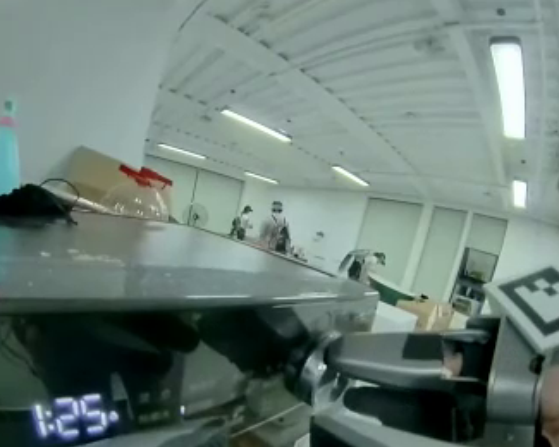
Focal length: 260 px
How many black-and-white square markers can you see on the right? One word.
One
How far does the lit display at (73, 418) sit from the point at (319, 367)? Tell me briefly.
About 15.3 centimetres apart.
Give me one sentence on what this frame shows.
A metal gripper is in front of a dark, glossy appliance in a white-ceilinged room, with some clutter on top of the appliance and people in the background.
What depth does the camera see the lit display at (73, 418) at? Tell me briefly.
Around 6.9 centimetres.
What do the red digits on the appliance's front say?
The digits are white; they read 1:25.
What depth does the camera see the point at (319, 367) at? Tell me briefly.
Somewhere near 16.4 centimetres.
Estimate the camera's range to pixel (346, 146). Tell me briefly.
463.3 centimetres from the camera.
